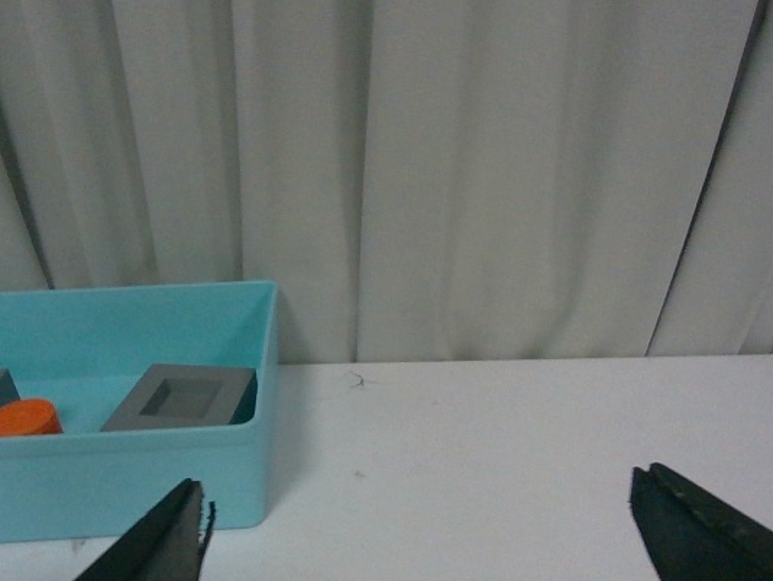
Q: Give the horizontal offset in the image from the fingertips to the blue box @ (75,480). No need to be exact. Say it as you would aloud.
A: Twenty centimetres left.
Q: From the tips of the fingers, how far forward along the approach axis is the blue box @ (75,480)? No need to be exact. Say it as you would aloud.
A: Twenty-two centimetres.
